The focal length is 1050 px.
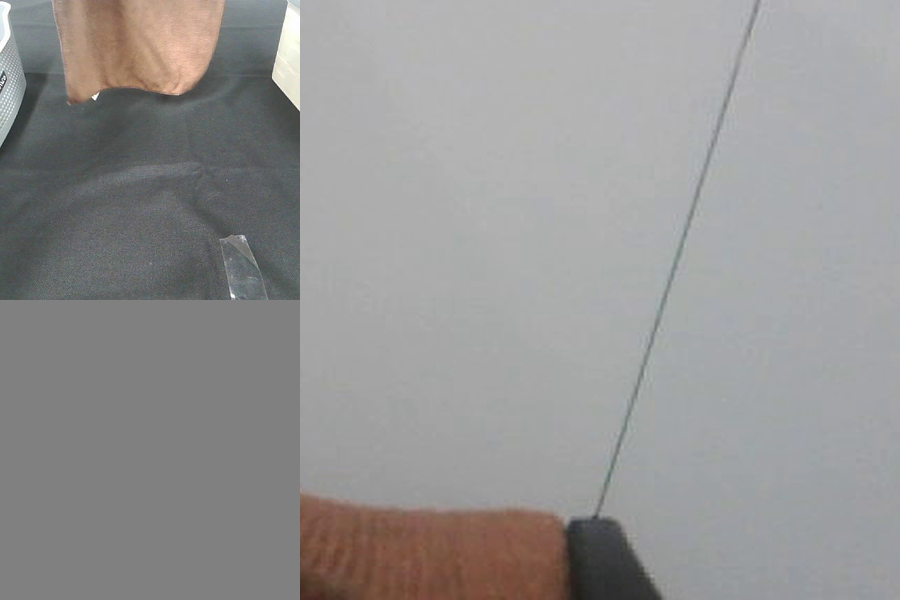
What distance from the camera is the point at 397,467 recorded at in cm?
71.0

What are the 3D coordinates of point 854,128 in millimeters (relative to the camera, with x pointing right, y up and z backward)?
(164, 110, -689)

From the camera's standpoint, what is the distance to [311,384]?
0.701 m

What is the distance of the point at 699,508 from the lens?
0.727 m

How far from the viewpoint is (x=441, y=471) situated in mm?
713

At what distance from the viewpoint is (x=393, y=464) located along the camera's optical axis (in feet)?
2.330

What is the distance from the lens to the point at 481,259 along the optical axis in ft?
2.275

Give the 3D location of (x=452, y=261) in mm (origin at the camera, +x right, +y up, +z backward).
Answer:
(-98, 26, -693)

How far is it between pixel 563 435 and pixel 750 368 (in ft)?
0.441

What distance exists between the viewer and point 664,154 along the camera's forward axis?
68.8 centimetres

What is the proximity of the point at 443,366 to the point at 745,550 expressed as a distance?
0.808 feet

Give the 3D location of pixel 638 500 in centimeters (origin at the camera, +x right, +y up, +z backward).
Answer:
(2.7, -13.9, -72.4)

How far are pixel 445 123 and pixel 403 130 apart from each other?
2.8 cm

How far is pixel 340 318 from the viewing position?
69.7 centimetres

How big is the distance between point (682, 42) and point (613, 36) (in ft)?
0.145

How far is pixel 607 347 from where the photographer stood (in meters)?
0.708

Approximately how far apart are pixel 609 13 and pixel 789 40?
116 millimetres

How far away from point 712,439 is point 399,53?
32.8 cm
